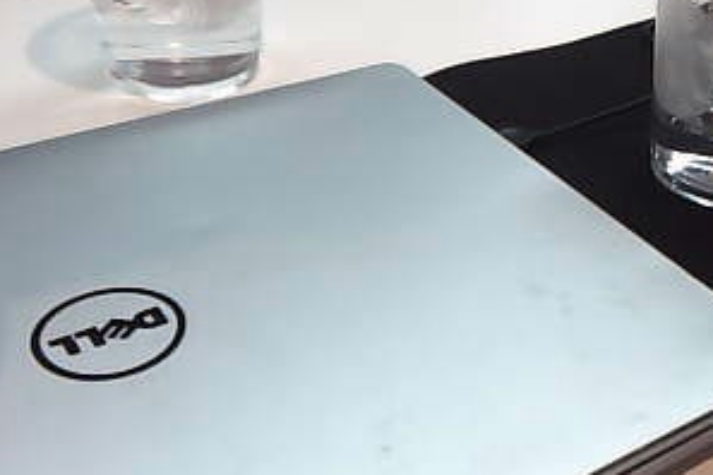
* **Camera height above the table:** 8.7 inches.
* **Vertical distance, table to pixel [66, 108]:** 0.0 inches.
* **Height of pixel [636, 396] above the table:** 0.8 inches.
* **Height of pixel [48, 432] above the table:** 0.8 inches.
